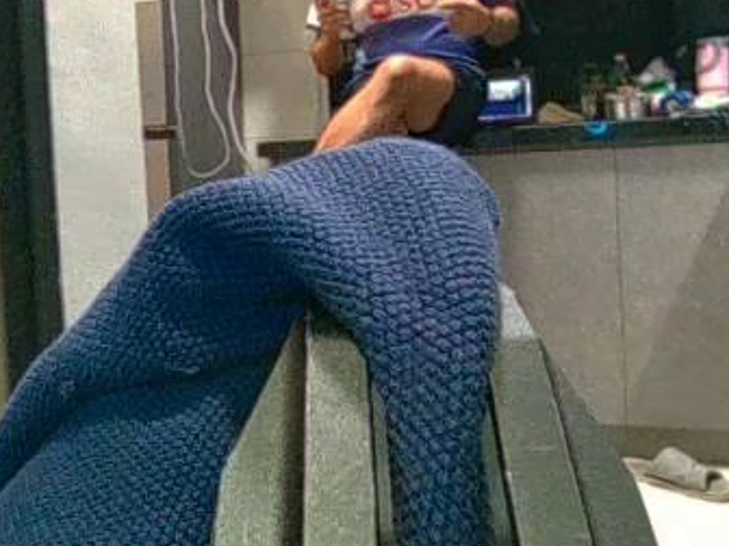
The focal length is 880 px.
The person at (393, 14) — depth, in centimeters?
199.1 cm.
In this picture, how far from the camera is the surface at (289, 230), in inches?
3.6 in.
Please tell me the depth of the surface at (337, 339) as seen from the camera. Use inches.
3.3 in.
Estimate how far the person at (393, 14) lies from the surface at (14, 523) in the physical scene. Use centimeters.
198.8 cm.
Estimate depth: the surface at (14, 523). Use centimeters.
10.9 cm.
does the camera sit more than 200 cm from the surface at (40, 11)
No.
